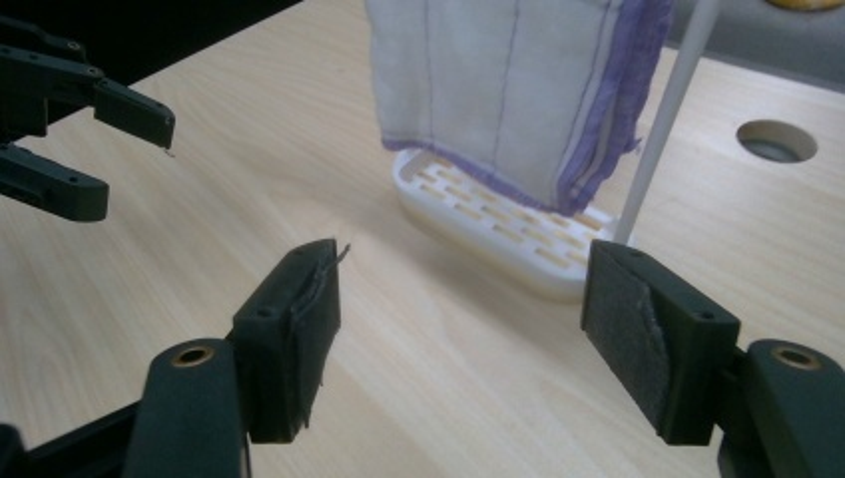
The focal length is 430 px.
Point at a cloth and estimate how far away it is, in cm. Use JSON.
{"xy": [511, 78], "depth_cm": 17.9}
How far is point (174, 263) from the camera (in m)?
0.306
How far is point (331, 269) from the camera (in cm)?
8.9
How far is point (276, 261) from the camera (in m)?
0.297
